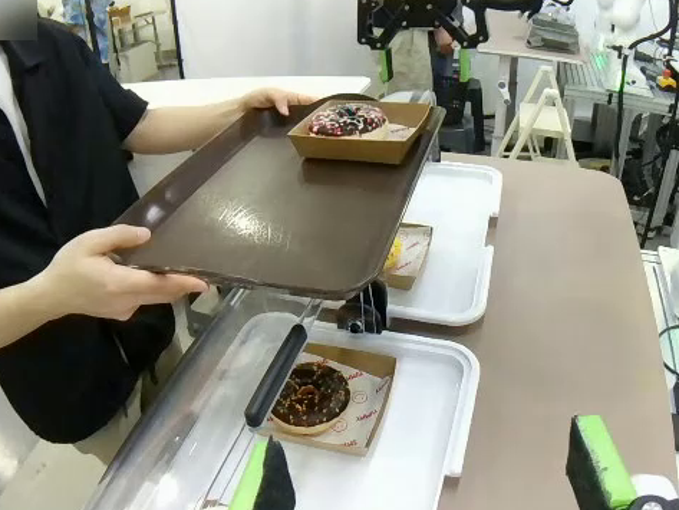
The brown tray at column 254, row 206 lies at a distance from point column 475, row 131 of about 93.0 in.
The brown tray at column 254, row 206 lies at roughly 21.2 in from the camera.
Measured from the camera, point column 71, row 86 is 22.1 in away.
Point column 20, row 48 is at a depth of 19.2 in.
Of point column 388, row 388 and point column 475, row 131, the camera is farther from point column 475, row 131.
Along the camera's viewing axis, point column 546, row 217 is 34.1 in out.
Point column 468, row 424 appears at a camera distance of 20.0 in.
